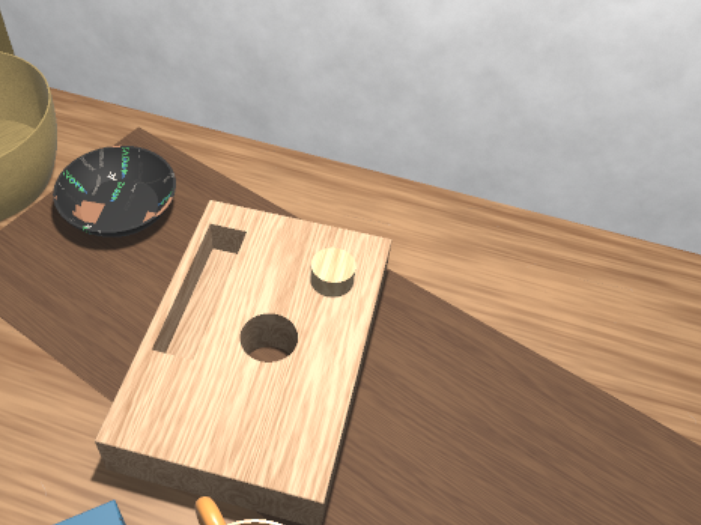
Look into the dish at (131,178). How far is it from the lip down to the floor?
Around 21 millimetres.
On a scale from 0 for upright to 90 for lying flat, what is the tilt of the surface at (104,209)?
Around 90 degrees.
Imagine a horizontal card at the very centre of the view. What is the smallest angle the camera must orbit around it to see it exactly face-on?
Around 39 degrees.
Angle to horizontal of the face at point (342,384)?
Around 0 degrees.
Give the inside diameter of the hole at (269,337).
Around 37 millimetres.
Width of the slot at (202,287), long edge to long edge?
Around 28 millimetres.
